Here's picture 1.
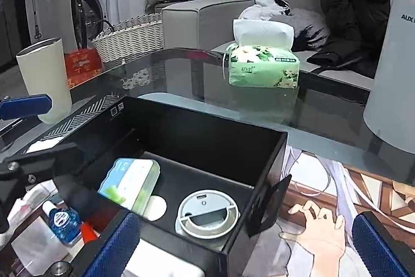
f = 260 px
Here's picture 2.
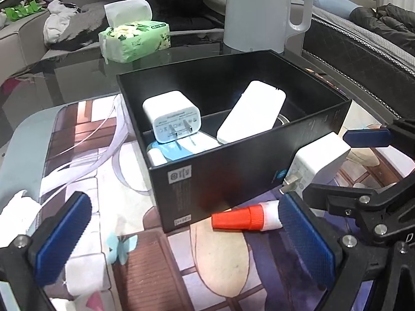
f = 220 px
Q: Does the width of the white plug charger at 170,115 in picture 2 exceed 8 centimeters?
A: No
